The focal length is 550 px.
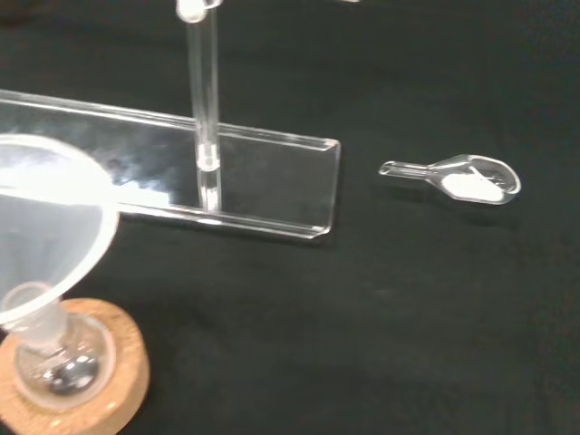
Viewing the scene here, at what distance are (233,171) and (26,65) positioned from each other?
22.1cm

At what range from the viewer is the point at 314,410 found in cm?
32.8

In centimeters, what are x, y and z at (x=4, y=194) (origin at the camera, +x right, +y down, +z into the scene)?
(-12.5, -1.0, 24.1)

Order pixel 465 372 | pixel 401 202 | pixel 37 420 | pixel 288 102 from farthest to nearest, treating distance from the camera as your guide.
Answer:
pixel 288 102, pixel 401 202, pixel 465 372, pixel 37 420

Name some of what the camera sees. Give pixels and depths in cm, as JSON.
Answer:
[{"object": "small flask", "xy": [50, 367], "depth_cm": 28.7}]

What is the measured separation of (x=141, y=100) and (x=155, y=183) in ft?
0.325

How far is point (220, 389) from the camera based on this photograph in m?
0.332

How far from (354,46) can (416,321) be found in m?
0.302

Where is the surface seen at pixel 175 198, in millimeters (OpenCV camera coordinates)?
(-88, -15, 416)

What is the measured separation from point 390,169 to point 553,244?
13.3cm

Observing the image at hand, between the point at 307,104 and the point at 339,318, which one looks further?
the point at 307,104

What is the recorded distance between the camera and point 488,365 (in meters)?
0.354

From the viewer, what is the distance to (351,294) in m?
0.378

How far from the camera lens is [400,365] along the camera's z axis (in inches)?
13.77

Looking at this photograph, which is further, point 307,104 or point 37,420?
point 307,104

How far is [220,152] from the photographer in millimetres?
449

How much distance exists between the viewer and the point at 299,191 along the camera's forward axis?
430 mm

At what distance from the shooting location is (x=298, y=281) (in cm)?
38.2
